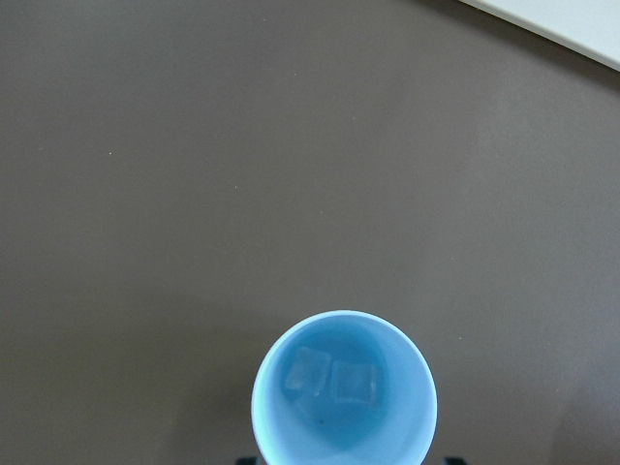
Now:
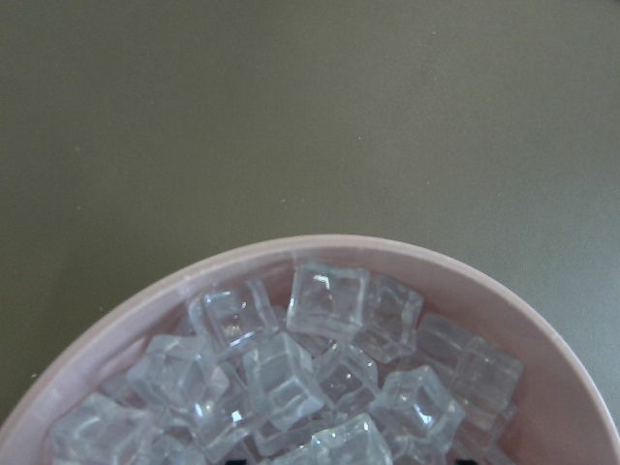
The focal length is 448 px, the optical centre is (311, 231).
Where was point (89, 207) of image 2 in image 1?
[566, 390]
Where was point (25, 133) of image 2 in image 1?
[513, 335]
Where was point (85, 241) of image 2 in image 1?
[568, 418]
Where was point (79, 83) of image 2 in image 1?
[543, 292]
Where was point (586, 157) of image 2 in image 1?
out of view
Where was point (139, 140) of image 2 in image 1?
[592, 333]
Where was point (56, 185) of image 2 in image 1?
[540, 374]
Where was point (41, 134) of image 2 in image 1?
[523, 334]
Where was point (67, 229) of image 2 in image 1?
[553, 408]
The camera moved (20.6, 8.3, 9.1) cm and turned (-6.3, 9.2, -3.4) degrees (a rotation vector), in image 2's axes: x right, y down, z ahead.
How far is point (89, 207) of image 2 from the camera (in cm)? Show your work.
Match in image 1: (566, 390)
Lens distortion: small
Corrected for the turn = (566, 390) rotated by (6.3, -9.2, 3.4) degrees = (465, 339)
Parallax in x = 465 − 89 = 376 px
Pixels from centre = 465 − 311 = 154 px
Depth = (focal length × move right − pixels from centre × move ahead) / parallax = (448 × 20.6 − 154 × 9.1) / 376 = (9228.8 − 1401.4) / 376 = 7827.4 / 376 = 20.8 cm
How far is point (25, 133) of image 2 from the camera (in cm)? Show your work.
Match in image 1: (513, 335)
Lens distortion: small
Corrected for the turn = (513, 335) rotated by (6.3, -9.2, 3.4) degrees = (424, 289)
Parallax in x = 424 − 25 = 399 px
Pixels from centre = 424 − 311 = 113 px
Depth = (focal length × move right − pixels from centre × move ahead) / parallax = (448 × 20.6 − 113 × 9.1) / 399 = (9228.8 − 1028.3) / 399 = 8200.5 / 399 = 20.6 cm
